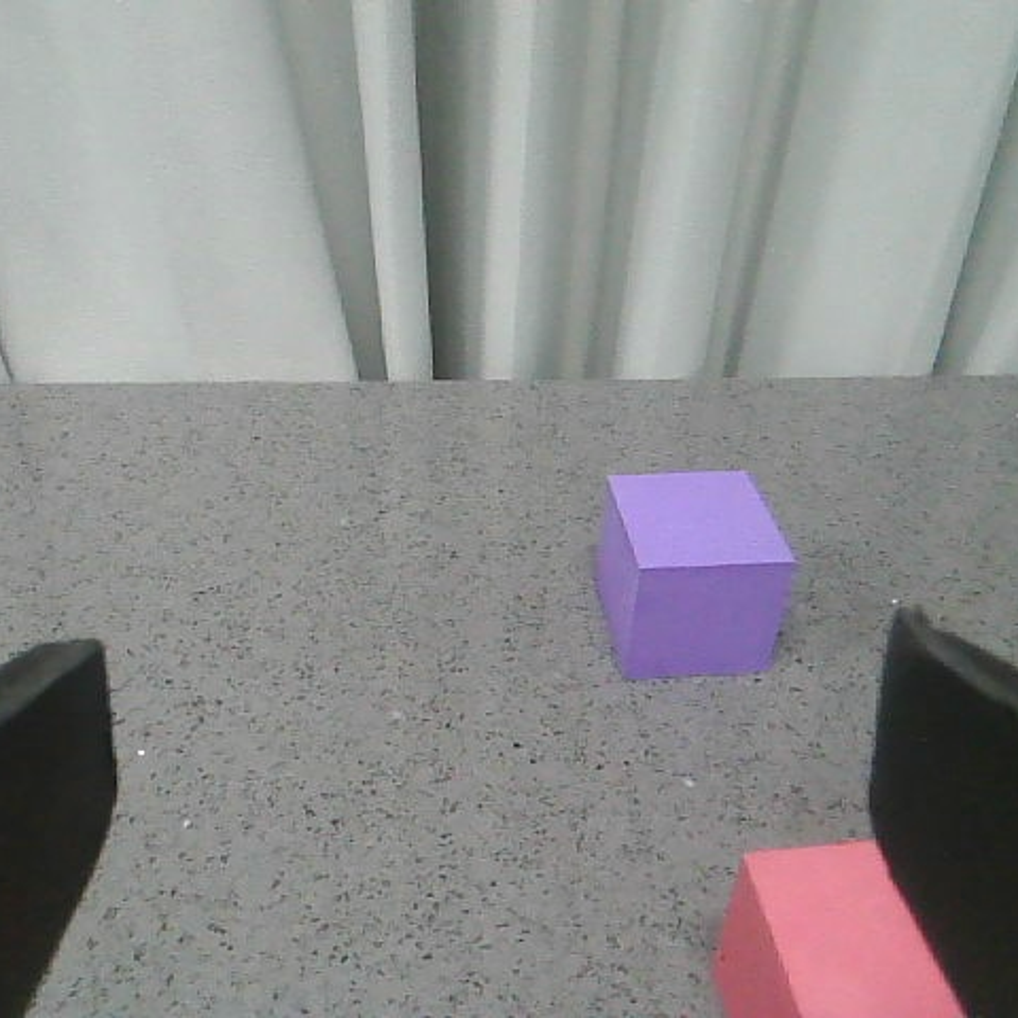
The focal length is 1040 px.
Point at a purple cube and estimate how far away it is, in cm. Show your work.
Location: (694, 571)
Endpoints: (691, 474), (699, 674)
Span in the image = sqrt((699 - 691)^2 + (674 - 474)^2) = 200 px
Actual span ≈ 8.1 cm
Depth = focal length * actual span / span in the image = 1040 * 8.1 / 200 = 42.1 cm
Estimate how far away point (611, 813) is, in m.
0.368
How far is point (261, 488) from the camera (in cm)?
52.1
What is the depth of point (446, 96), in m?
0.561
